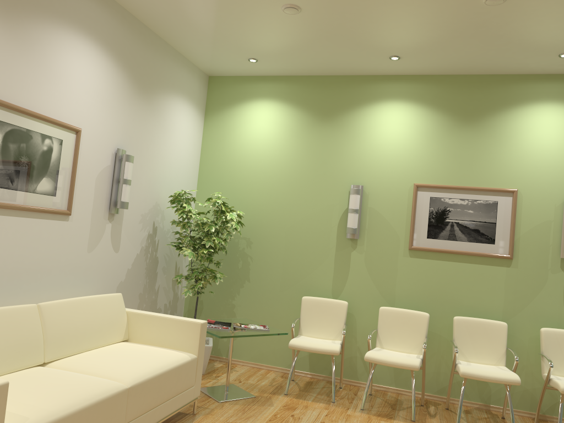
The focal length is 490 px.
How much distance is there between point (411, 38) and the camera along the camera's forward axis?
4.36 metres

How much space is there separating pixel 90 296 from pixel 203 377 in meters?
1.74

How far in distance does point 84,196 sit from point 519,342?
13.9 feet

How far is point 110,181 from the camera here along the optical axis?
14.1 feet

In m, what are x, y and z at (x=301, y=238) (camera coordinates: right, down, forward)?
(0.22, 0.30, 5.45)

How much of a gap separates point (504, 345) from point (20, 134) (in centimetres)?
445

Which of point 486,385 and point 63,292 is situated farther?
point 486,385

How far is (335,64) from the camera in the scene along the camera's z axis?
516cm

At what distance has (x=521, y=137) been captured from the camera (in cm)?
488

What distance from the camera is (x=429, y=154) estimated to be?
5.13 meters

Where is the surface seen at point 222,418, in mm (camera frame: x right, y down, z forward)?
(-470, 1642, 3878)

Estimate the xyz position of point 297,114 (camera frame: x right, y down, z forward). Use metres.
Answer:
(0.18, -1.11, 5.58)

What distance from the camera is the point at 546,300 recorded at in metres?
4.70

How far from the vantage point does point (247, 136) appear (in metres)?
5.75

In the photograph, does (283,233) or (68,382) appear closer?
(68,382)

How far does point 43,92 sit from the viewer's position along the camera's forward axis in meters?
3.51

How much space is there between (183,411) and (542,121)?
430 cm

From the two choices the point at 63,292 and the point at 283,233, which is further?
the point at 283,233

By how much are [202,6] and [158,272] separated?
268cm

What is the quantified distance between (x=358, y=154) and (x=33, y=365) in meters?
3.67

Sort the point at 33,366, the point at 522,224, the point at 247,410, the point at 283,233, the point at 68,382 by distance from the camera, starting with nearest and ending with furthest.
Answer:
the point at 68,382 → the point at 33,366 → the point at 247,410 → the point at 522,224 → the point at 283,233

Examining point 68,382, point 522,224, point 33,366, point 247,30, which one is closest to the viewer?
point 68,382

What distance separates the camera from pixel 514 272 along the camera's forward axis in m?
4.80
